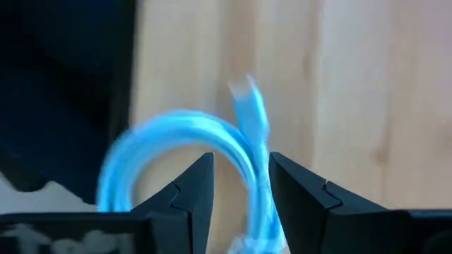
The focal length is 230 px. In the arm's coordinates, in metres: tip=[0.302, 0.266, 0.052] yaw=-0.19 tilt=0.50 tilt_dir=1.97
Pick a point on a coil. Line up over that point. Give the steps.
Coil: at (256, 176)
Spot straight below the gripper: (260, 157)
Gap right in the image ~ -0.002 m
Gap up in the image ~ -0.013 m
Image right, in the arm's axes = (cos(yaw), sin(yaw)) = (cos(-0.19), sin(-0.19)) = (0.982, -0.189)
Image up, in the arm's axes = (-sin(yaw), cos(yaw)) = (0.189, 0.982)
Move = gap right * image right + gap up * image up = -0.002 * (0.982, -0.189) + (-0.013) * (0.189, 0.982) = (-0.004, -0.012) m
New position = tip + move = (0.302, 0.266) + (-0.004, -0.012) = (0.298, 0.254) m
Distance to move = sqrt((-0.004)**2 + (-0.012)**2) = 0.013 m
Already lined up (within 0.02 m)? 0.013 < 0.02, so yes
